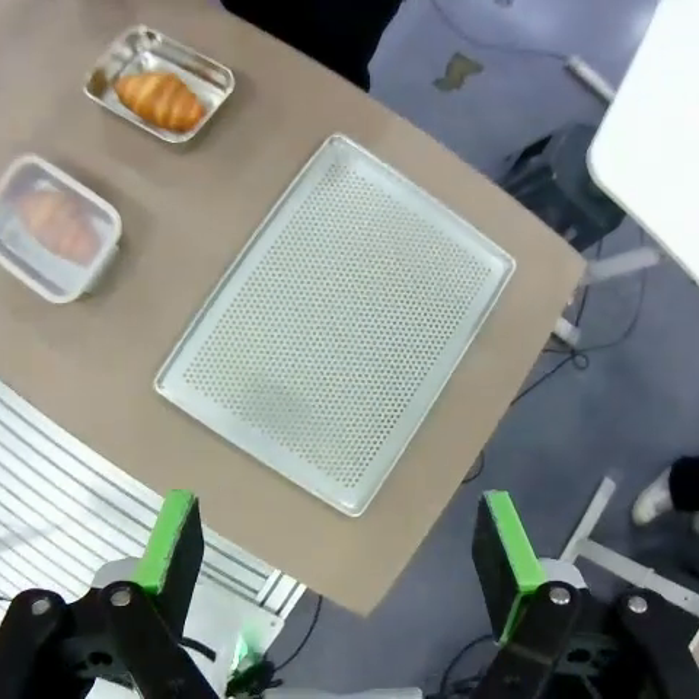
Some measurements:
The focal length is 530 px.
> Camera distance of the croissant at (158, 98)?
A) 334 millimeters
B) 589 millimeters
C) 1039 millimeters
B)
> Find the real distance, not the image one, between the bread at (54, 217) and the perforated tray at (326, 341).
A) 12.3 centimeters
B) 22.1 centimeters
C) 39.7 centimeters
C)
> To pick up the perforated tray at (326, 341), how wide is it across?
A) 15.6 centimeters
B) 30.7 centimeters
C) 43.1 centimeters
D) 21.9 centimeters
B)
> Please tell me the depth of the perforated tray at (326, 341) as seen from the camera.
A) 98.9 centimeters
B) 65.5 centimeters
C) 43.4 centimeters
B)
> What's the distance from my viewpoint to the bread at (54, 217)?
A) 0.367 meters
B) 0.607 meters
B)
